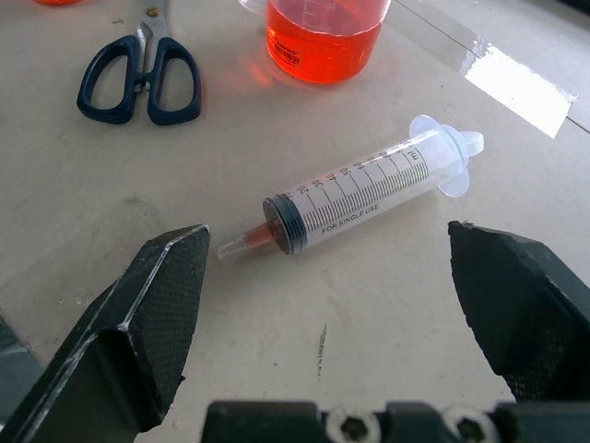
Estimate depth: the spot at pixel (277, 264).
8.3 inches
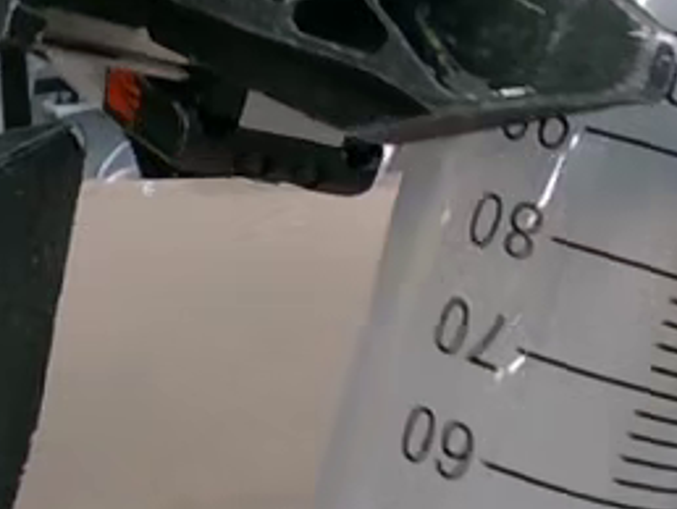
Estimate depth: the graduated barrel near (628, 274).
3.7 inches
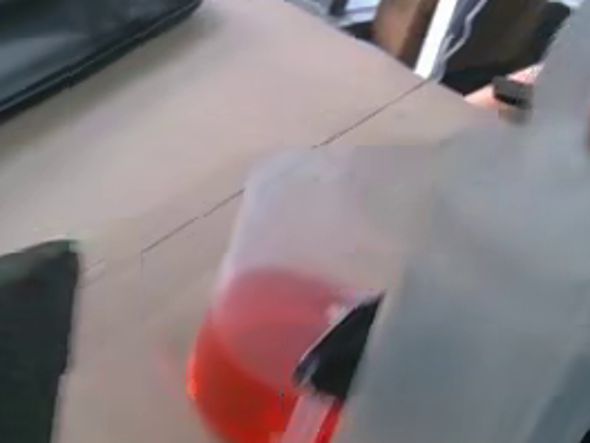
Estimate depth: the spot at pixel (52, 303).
3.7 inches
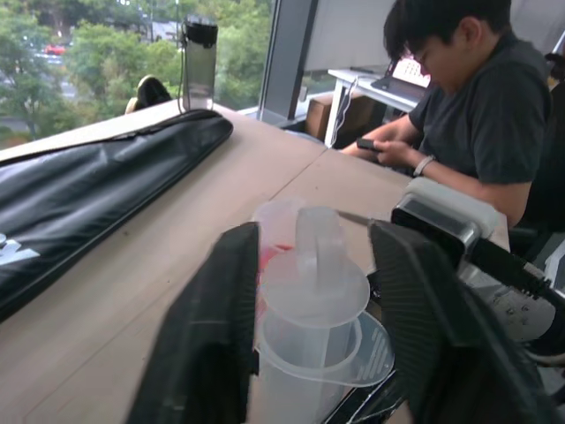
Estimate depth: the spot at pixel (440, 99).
35.5 inches
